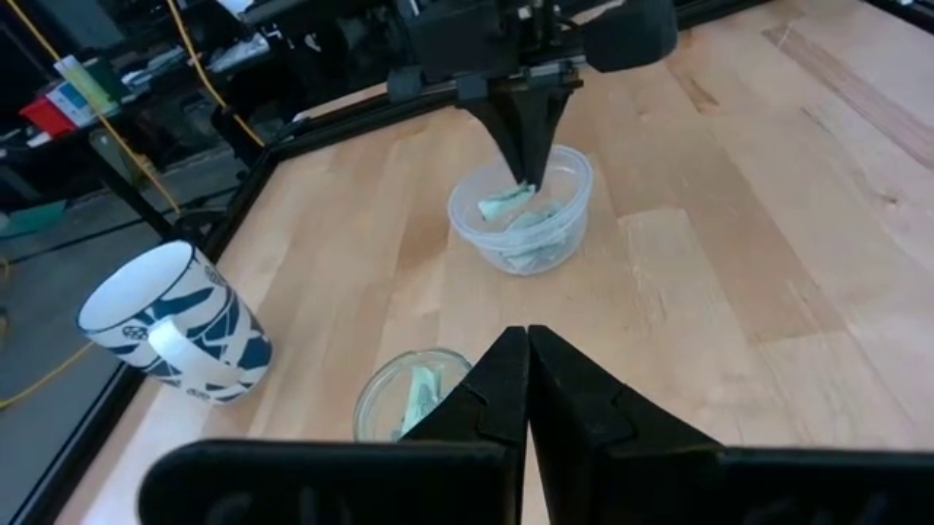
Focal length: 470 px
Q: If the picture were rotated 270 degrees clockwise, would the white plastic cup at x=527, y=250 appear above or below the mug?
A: above
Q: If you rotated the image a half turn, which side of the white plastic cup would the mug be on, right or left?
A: right
